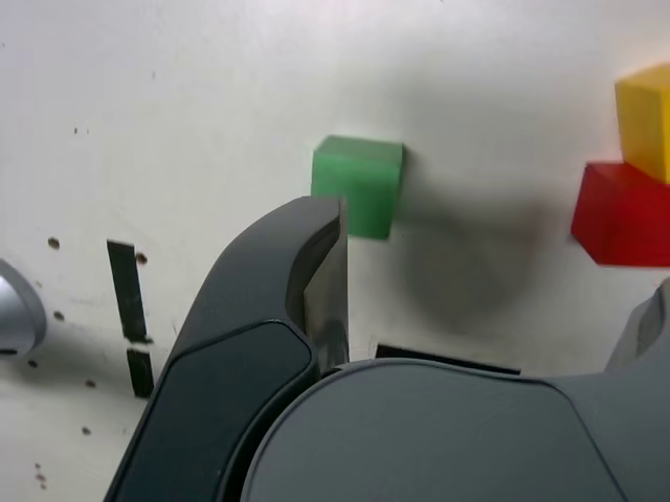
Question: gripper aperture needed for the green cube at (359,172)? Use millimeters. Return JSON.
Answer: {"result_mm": 39}

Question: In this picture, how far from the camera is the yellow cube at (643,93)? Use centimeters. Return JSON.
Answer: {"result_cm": 16.6}

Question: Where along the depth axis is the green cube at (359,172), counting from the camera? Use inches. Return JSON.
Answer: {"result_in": 7.1}

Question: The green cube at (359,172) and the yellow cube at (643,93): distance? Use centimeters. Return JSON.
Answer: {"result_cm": 12.0}

